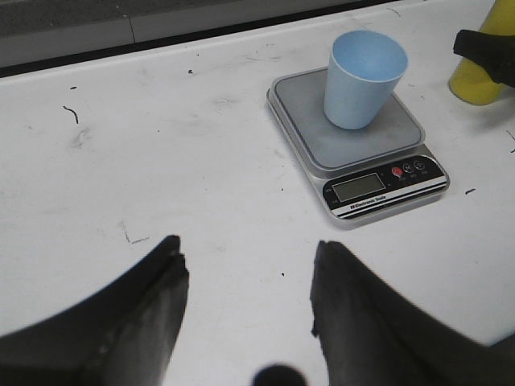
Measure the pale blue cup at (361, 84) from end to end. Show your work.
Physical span ≈ 10.0 cm
Edge pixels: (351, 129), (375, 32)
Apparent span = √((375 − 351)² + (129 − 32)²) = 100 px
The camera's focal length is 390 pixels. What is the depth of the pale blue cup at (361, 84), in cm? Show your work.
Distance = focal length × physical span ÷ apparent span = 390 × 10.0 ÷ 100 = 39.0 cm
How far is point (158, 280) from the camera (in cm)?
9.3
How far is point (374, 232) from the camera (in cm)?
41.2
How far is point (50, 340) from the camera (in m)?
0.066
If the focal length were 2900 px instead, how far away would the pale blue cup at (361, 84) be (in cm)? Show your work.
Distance = focal length × physical span ÷ apparent span = 2900 × 10.0 ÷ 100 = 290.0 cm
